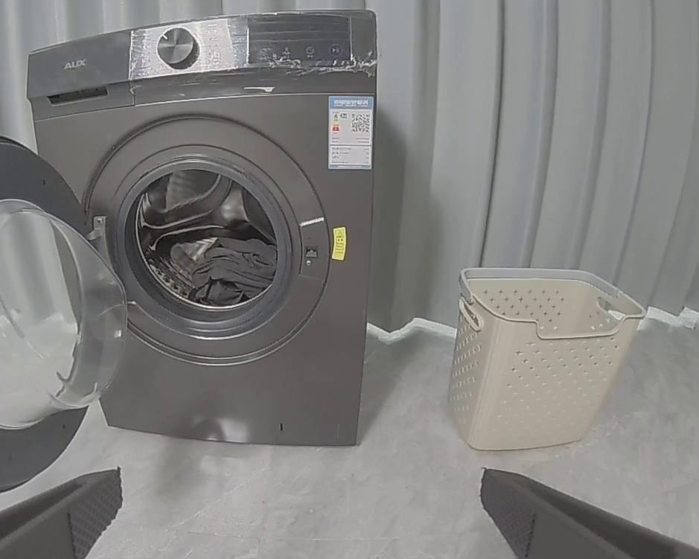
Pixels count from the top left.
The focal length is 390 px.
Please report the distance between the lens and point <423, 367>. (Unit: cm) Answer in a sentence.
Point <423, 367> appears at a camera distance of 114.3cm.

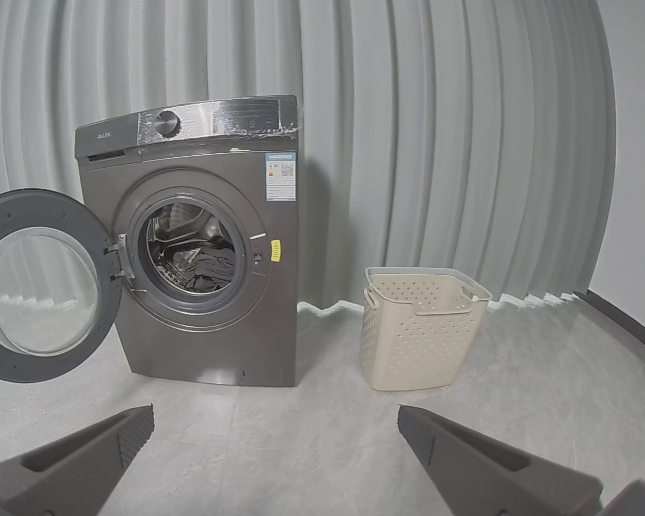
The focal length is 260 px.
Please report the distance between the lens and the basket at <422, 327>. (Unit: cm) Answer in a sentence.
The basket at <422, 327> appears at a camera distance of 74.2cm.

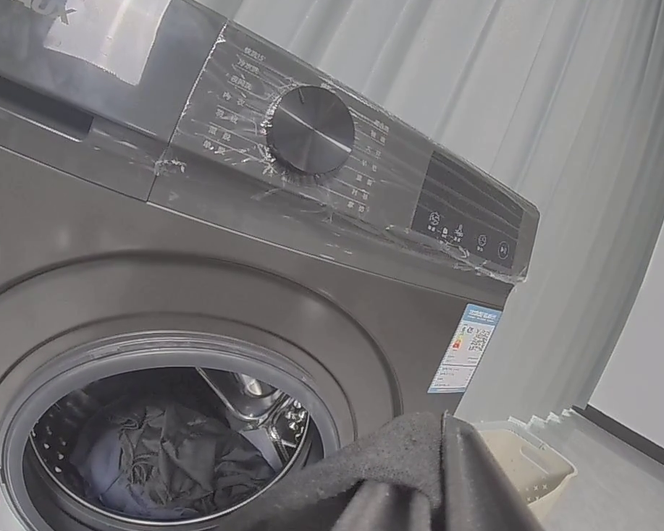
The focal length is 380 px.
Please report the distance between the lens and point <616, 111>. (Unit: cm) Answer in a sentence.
Point <616, 111> appears at a camera distance of 121.8cm.

